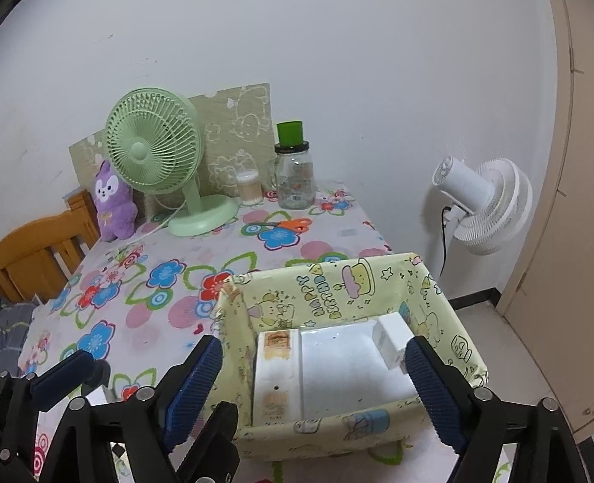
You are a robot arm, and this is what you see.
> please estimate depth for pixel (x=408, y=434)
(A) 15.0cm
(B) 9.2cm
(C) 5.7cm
(A)
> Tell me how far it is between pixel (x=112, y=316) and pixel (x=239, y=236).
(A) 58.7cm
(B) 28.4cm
(B)
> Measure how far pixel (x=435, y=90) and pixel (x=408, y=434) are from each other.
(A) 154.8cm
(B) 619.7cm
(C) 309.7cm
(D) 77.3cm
(D)
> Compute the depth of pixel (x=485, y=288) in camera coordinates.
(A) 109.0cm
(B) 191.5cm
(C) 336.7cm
(A)
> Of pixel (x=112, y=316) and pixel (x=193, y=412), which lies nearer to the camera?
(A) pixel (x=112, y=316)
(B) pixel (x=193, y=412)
(B)
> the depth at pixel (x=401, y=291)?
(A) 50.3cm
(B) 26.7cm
(B)
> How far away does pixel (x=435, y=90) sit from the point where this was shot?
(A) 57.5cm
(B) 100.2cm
(A)
